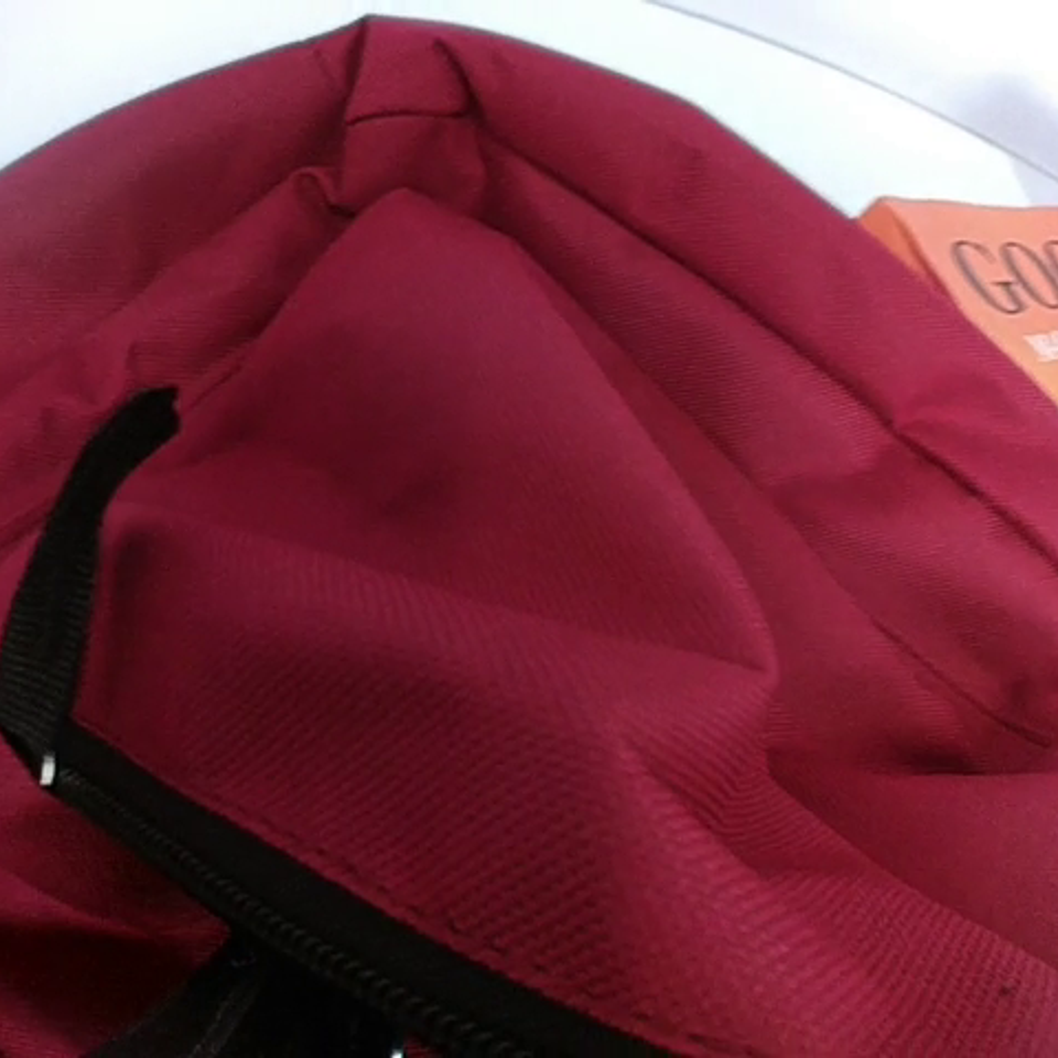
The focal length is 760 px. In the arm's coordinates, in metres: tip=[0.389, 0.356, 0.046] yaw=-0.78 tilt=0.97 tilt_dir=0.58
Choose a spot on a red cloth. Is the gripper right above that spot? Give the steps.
Red cloth: at (602, 571)
Spot straight below the gripper: (589, 908)
Gap right in the picture ≈ -0.005 m
Gap up in the picture ≈ 0.045 m
Picture right, in the arm's axes = (cos(yaw), sin(yaw)) = (cos(-0.78), sin(-0.78)) = (0.711, -0.703)
Picture up, in the arm's axes = (-sin(yaw), cos(yaw)) = (0.703, 0.711)
Move = gap right × picture right + gap up × picture up = -0.005 × (0.711, -0.703) + 0.045 × (0.703, 0.711) = (0.028, 0.036) m
New position = tip + move = (0.389, 0.356) + (0.028, 0.036) = (0.417, 0.392) m
Length of the move = √(0.028² + 0.036²) = 0.046 m
Lined up (within 0.02 m)? 0.046 ≥ 0.02, so no
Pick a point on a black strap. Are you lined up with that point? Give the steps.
Black strap: at (49, 618)
Spot straight below the gripper: (589, 908)
Gap right in the picture ≈ -0.076 m
Gap up in the picture ≈ 0.028 m
Picture right, in the arm's axes = (cos(yaw), sin(yaw)) = (cos(-0.78), sin(-0.78)) = (0.711, -0.703)
Picture up, in the arm's axes = (-sin(yaw), cos(yaw)) = (0.703, 0.711)
Move = gap right × picture right + gap up × picture up = -0.076 × (0.711, -0.703) + 0.028 × (0.703, 0.711) = (-0.034, 0.073) m
New position = tip + move = (0.389, 0.356) + (-0.034, 0.073) = (0.355, 0.429) m
Length of the move = √((-0.034)² + 0.073²) = 0.081 m
Lined up (within 0.02 m)? 0.081 ≥ 0.02, so no
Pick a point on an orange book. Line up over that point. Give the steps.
Orange book: at (1054, 285)
Spot straight below the gripper: (589, 908)
Gap right in the picture ≈ 0.180 m
Gap up in the picture ≈ 0.191 m
Picture right, in the arm's axes = (cos(yaw), sin(yaw)) = (cos(-0.78), sin(-0.78)) = (0.711, -0.703)
Picture up, in the arm's axes = (-sin(yaw), cos(yaw)) = (0.703, 0.711)
Move = gap right × picture right + gap up × picture up = 0.180 × (0.711, -0.703) + 0.191 × (0.703, 0.711) = (0.262, 0.009) m
New position = tip + move = (0.389, 0.356) + (0.262, 0.009) = (0.651, 0.365) m
Length of the move = √(0.262² + 0.009²) = 0.262 m
Lined up before the move (within 0.02 m)? 0.262 ≥ 0.02, so no
